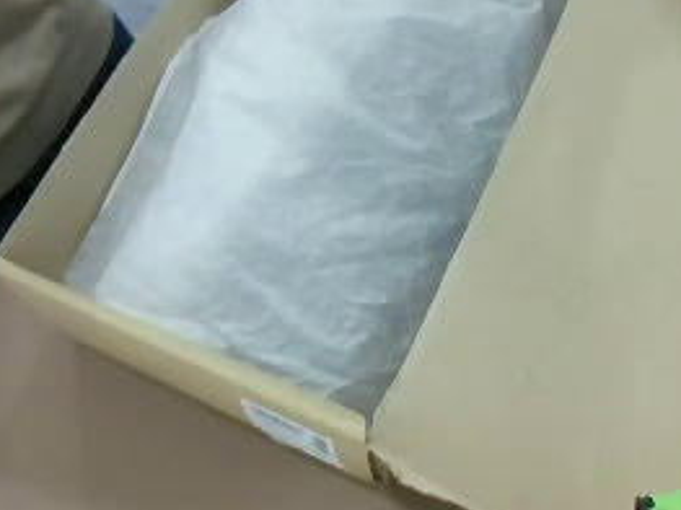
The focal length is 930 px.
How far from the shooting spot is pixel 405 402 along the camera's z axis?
371 millimetres

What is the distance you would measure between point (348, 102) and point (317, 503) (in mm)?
217

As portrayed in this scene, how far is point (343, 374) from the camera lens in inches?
17.22

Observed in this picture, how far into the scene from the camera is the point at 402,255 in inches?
17.80

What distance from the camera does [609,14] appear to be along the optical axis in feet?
1.500

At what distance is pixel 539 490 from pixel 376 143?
18.2 cm

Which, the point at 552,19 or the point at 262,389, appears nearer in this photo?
the point at 262,389

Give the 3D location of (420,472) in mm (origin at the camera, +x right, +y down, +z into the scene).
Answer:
(33, 87, 368)

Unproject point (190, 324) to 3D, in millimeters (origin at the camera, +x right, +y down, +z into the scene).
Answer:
(-70, 32, 431)

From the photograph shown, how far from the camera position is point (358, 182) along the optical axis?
447mm

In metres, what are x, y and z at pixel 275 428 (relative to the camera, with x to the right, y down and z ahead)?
(-0.032, 0.086, 0.458)

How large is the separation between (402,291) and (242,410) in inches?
3.94

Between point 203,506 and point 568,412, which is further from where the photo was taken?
point 203,506

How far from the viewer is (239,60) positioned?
0.483 meters

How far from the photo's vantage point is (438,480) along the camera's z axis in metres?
0.370

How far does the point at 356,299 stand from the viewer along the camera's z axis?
0.441 metres

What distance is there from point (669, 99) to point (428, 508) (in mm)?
257

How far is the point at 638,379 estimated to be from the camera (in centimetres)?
44.1

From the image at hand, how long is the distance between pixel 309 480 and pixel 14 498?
177mm

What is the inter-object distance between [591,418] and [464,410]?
7.9 centimetres
